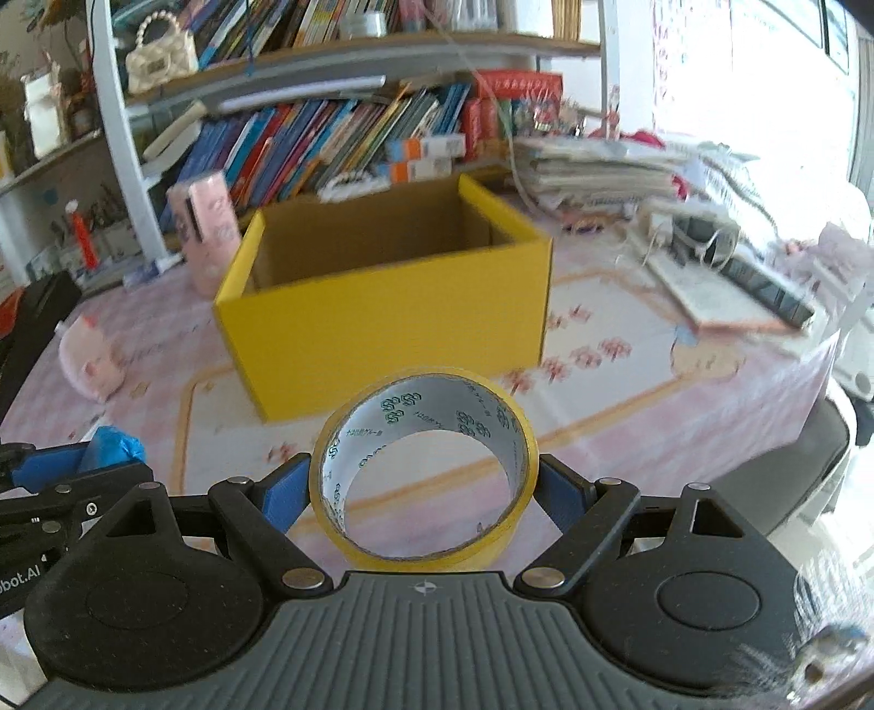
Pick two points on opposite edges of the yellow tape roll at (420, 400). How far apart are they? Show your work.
Real span: about 7.1 cm
Edge pixels: (309, 474), (537, 467)
Apparent span = sqrt((537 - 309)^2 + (474 - 467)^2) = 228 px
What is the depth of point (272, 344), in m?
0.272
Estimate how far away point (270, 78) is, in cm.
60.7
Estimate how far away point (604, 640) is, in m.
0.041
